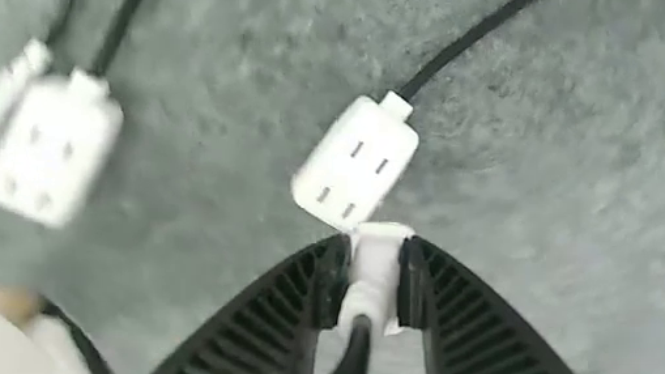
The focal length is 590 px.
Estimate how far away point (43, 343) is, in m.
0.241
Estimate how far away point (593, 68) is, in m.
0.253
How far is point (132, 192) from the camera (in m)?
0.238
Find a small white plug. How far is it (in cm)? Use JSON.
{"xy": [363, 153], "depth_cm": 22.6}
